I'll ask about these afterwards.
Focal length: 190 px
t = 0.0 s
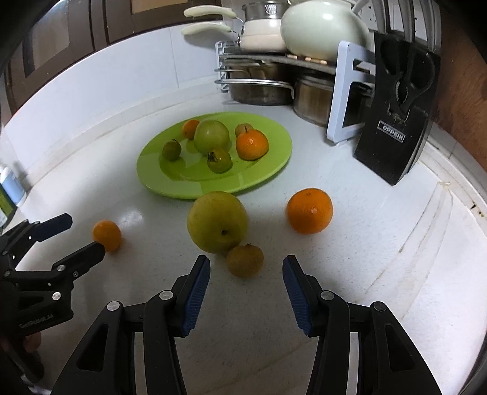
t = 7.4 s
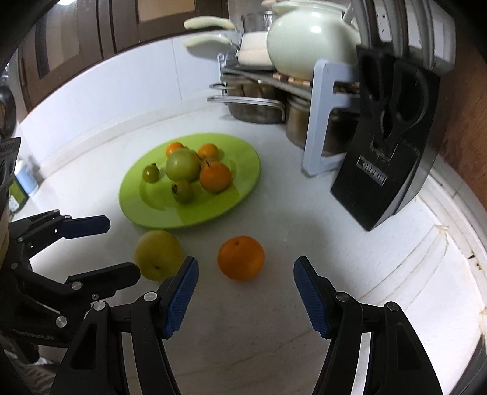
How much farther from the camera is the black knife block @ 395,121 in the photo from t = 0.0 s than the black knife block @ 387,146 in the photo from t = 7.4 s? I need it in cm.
2.2 centimeters
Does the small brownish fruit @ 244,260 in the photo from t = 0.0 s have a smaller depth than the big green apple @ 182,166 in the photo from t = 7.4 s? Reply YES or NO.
YES
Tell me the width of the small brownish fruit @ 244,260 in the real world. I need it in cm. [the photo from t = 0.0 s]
2.8 centimeters
